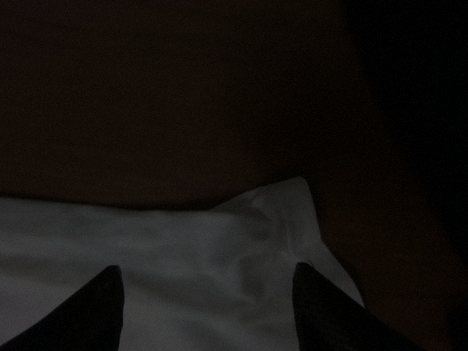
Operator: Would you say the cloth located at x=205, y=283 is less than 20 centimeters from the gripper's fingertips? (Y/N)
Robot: Y
